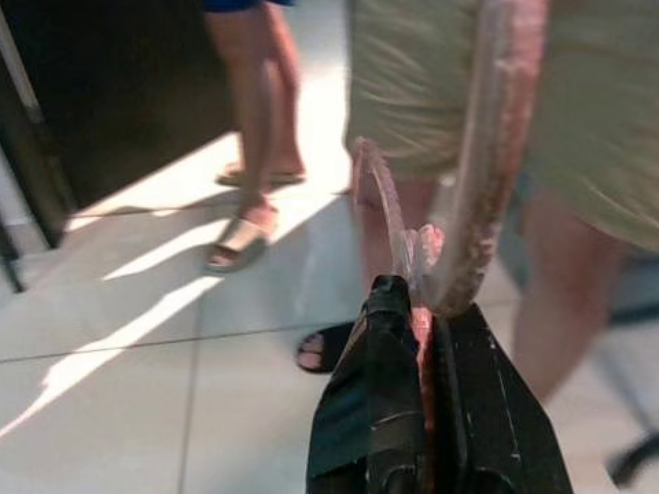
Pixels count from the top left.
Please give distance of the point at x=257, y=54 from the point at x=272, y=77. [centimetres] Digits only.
6.1
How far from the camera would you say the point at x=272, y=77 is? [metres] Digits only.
1.163
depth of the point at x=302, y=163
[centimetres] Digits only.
147.4
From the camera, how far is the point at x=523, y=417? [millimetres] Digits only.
70
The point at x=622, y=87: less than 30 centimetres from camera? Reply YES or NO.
NO.
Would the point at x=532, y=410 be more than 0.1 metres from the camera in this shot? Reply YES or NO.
NO.
